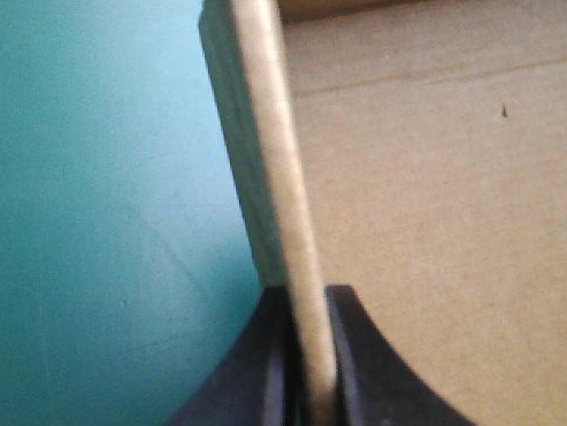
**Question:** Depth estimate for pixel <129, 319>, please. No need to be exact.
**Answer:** 0.31 m

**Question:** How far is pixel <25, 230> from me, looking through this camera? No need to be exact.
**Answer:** 0.31 m

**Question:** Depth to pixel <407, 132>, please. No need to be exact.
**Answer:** 0.18 m

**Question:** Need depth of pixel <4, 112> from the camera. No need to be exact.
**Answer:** 0.33 m

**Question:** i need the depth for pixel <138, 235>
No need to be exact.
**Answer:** 0.32 m

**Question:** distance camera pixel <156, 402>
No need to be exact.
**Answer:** 0.30 m

